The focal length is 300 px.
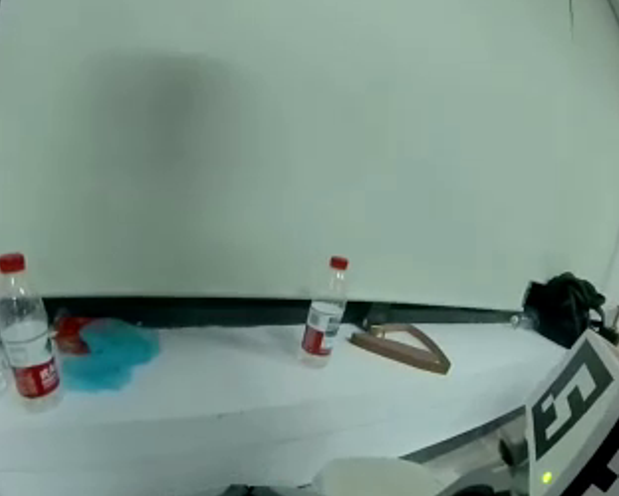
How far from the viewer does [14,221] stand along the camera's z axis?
357 mm

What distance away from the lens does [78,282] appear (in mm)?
424

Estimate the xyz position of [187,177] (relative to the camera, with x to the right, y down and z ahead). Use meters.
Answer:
(-0.200, -0.128, 0.497)

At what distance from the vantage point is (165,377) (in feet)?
1.406

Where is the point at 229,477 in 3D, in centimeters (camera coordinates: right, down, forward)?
(-13.3, 41.3, 42.2)

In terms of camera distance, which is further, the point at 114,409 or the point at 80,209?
the point at 80,209

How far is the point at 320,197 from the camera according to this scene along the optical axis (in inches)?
24.79

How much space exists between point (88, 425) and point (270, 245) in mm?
450

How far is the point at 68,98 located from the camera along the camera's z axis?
1.246 ft

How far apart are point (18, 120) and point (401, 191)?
753 mm

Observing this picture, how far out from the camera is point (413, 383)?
0.615m

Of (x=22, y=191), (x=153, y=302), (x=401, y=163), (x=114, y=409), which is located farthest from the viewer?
(x=401, y=163)

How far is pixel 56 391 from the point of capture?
0.285 m

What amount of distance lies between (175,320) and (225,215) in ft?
0.892

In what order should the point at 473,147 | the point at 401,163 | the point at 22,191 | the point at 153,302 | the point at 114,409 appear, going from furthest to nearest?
the point at 473,147 → the point at 401,163 → the point at 153,302 → the point at 22,191 → the point at 114,409

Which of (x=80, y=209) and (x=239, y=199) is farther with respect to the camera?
(x=239, y=199)

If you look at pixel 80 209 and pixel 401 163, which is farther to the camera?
pixel 401 163

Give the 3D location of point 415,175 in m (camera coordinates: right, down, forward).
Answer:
(0.250, -0.175, 0.741)

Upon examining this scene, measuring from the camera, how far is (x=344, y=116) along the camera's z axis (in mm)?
620

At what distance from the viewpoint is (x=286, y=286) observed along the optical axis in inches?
24.88

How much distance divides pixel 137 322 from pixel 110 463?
315 mm

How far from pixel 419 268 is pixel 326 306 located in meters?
0.378

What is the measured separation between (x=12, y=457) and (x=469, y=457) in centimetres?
132.0
